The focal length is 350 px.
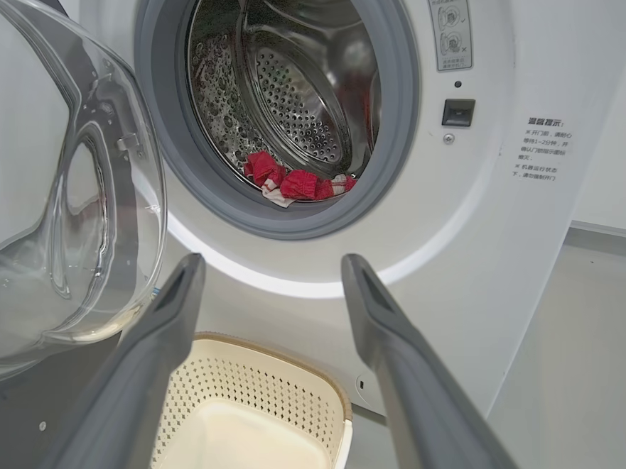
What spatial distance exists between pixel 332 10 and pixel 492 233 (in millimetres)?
428

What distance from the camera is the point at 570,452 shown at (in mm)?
492

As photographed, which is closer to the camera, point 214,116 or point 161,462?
point 161,462

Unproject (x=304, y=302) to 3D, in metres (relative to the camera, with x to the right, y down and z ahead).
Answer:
(-0.012, 0.082, 0.424)

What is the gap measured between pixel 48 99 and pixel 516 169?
0.316m

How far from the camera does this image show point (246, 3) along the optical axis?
575mm

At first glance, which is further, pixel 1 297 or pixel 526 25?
pixel 526 25

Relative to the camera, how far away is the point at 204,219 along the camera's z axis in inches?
17.33

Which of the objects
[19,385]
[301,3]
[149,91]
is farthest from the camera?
[301,3]

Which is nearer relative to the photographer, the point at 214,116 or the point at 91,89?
the point at 91,89

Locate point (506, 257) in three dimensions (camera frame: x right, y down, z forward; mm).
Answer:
(151, 19, 301)

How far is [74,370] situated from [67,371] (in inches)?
0.54

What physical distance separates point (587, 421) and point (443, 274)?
0.395 metres

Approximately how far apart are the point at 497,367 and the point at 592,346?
38.9cm

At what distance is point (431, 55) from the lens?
257 millimetres

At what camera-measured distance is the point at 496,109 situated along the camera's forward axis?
0.256m

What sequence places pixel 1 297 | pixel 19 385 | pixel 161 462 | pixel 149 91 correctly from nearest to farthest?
pixel 1 297, pixel 19 385, pixel 149 91, pixel 161 462

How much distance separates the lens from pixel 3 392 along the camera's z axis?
0.193 meters

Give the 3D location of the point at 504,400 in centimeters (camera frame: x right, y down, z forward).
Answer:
(27.5, 24.3, 55.1)

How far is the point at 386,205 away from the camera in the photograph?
0.336 metres

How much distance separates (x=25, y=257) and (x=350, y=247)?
0.937 feet

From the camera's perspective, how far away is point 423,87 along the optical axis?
0.271m

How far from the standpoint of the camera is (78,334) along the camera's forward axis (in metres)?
0.202
